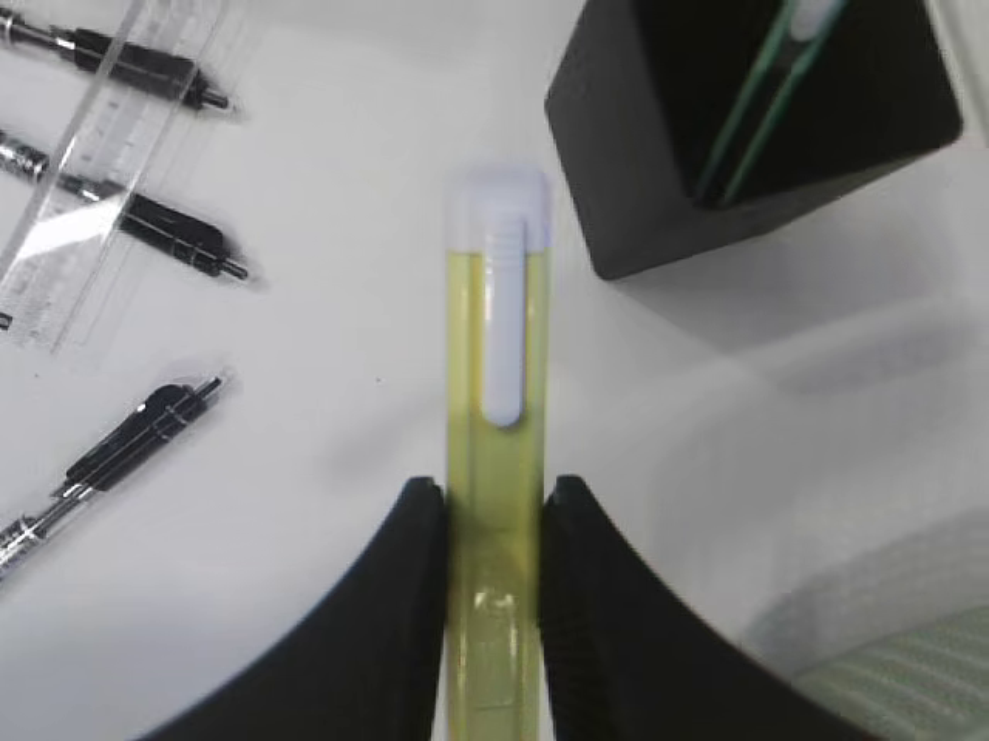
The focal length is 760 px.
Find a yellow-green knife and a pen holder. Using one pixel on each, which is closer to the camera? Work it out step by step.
Yellow-green knife: pixel (495, 355), depth ≈ 10.7 cm
Pen holder: pixel (649, 172), depth ≈ 19.8 cm
Compare the depths: 10.7 < 19.8
Answer: yellow-green knife
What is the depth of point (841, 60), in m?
0.189
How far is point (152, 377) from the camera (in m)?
0.263
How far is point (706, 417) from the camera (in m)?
0.281
